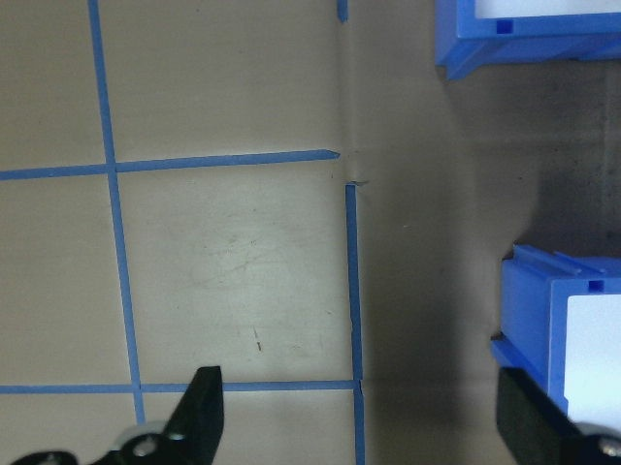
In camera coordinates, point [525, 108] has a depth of 16.4 inches.
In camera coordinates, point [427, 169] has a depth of 17.0 inches.
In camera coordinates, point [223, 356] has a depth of 18.8 inches.
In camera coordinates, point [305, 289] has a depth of 18.1 inches.
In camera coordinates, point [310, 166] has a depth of 17.3 inches.
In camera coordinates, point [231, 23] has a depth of 16.8 inches.
